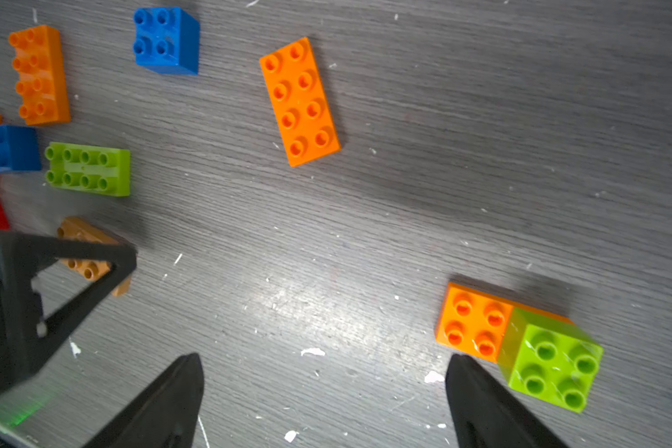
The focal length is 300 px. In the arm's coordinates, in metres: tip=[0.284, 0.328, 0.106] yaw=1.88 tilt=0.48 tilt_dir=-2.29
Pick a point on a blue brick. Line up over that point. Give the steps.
Blue brick: pixel (165, 46)
Going straight down, the gripper lands at: (374, 278)
Gap right in the image: about -0.119 m
Gap up in the image: about 0.127 m
Image right, in the arm's axes = (cos(yaw), sin(yaw)) = (cos(1.88), sin(1.88)) = (-0.304, 0.953)
Image up, in the arm's axes = (-sin(yaw), cos(yaw)) = (-0.953, -0.304)
Move = gap right * image right + gap up * image up = -0.119 * (-0.304, 0.953) + 0.127 * (-0.953, -0.304) = (-0.085, -0.152) m
Goal = tip + move = (0.284, 0.328) + (-0.085, -0.152) = (0.199, 0.176) m
Distance to move = sqrt((-0.085)^2 + (-0.152)^2) = 0.174 m
Lined up before the move (within 0.02 m)? 0.174 >= 0.02, so no
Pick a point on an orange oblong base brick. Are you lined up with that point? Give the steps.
Orange oblong base brick: pixel (290, 71)
Going straight down, the gripper lands at: (374, 278)
Gap right in the image: about -0.048 m
Gap up in the image: about 0.114 m
Image right, in the arm's axes = (cos(yaw), sin(yaw)) = (cos(1.88), sin(1.88)) = (-0.304, 0.953)
Image up, in the arm's axes = (-sin(yaw), cos(yaw)) = (-0.953, -0.304)
Move = gap right * image right + gap up * image up = -0.048 * (-0.304, 0.953) + 0.114 * (-0.953, -0.304) = (-0.094, -0.080) m
Goal = tip + move = (0.284, 0.328) + (-0.094, -0.080) = (0.190, 0.248) m
Distance to move = sqrt((-0.094)^2 + (-0.080)^2) = 0.123 m
Lined up (within 0.02 m)? 0.123 >= 0.02, so no
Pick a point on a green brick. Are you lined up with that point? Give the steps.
Green brick: pixel (91, 169)
Going straight down, the gripper lands at: (374, 278)
Gap right in the image: about -0.204 m
Gap up in the image: about 0.062 m
Image right, in the arm's axes = (cos(yaw), sin(yaw)) = (cos(1.88), sin(1.88)) = (-0.304, 0.953)
Image up, in the arm's axes = (-sin(yaw), cos(yaw)) = (-0.953, -0.304)
Move = gap right * image right + gap up * image up = -0.204 * (-0.304, 0.953) + 0.062 * (-0.953, -0.304) = (0.003, -0.213) m
Goal = tip + move = (0.284, 0.328) + (0.003, -0.213) = (0.287, 0.115) m
Distance to move = sqrt(0.003^2 + (-0.213)^2) = 0.213 m
Lined up (within 0.02 m)? 0.213 >= 0.02, so no
